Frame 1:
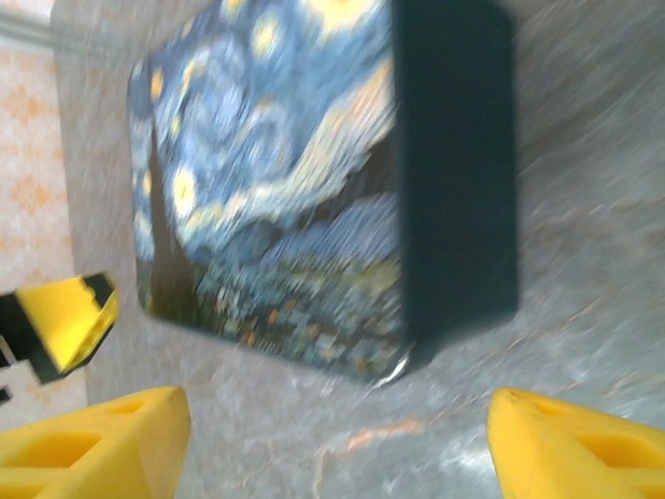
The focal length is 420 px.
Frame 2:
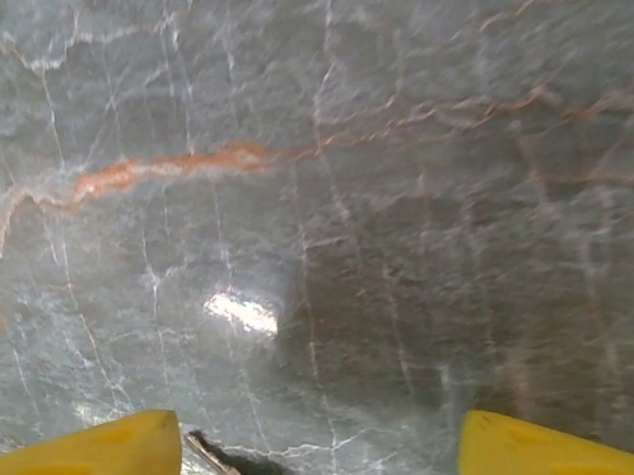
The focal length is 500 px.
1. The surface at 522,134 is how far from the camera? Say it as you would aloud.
Eight centimetres.
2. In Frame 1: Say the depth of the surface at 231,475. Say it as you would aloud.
Thirty-one centimetres.
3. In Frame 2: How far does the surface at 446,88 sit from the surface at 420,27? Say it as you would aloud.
One centimetre.
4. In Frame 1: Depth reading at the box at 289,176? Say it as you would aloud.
Thirteen centimetres.
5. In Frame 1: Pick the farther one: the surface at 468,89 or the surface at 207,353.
The surface at 207,353.
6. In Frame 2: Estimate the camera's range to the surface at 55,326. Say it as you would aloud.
Thirteen centimetres.
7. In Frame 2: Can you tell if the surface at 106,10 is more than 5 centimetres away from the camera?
Yes.
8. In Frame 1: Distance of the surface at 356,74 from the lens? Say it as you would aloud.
Eleven centimetres.
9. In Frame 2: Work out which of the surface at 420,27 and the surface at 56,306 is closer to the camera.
The surface at 420,27.
